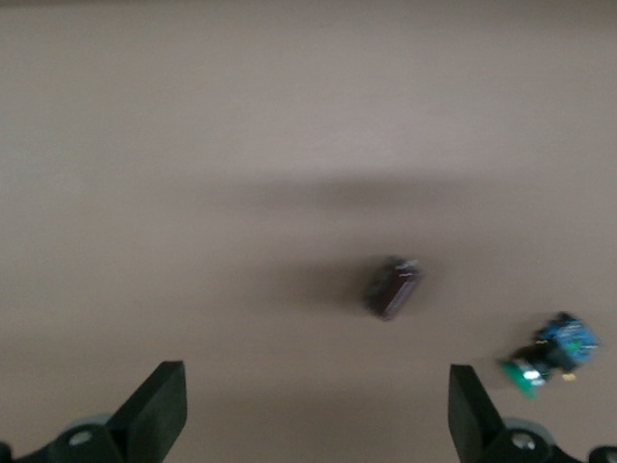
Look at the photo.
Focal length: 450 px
need width of the small dark maroon cylinder
[A] 2.7 cm [B] 1.3 cm [C] 4.0 cm [D] 1.8 cm

[C]

How far apart are the green-capped button at (551,352) and the small dark maroon cylinder at (390,288) in real space, point to point?
[A] 15.2 cm [B] 7.9 cm

[A]

